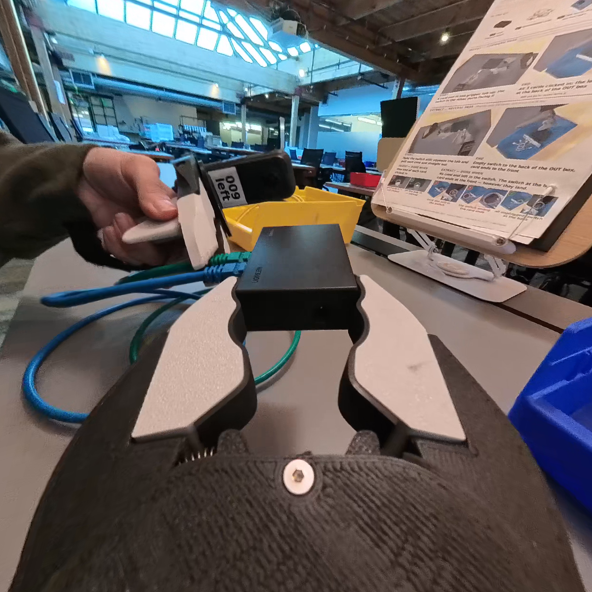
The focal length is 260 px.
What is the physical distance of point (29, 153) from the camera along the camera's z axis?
0.199m

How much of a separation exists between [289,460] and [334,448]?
0.150 meters

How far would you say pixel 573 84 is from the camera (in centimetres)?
34.9

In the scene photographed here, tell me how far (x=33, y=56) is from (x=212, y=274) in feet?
24.849

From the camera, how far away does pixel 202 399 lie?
6.9 cm

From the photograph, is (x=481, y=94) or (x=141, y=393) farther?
(x=481, y=94)

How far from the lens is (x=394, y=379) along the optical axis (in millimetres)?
74

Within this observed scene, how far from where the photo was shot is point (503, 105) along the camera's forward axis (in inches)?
15.91

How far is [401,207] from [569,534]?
0.448 metres

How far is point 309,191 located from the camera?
708mm

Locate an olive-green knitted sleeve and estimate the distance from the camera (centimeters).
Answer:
[25,194], 20.1 centimeters

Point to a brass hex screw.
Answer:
(298,477)

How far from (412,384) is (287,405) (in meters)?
0.155

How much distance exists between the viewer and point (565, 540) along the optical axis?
0.045m

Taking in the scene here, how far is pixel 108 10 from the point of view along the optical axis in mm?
4786

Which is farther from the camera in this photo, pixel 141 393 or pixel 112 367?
pixel 112 367

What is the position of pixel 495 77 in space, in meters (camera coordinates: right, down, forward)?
(0.331, -0.363, 0.427)

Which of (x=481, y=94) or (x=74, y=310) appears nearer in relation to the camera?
(x=74, y=310)

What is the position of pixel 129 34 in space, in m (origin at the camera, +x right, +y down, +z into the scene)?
(-3.189, -5.012, 5.014)
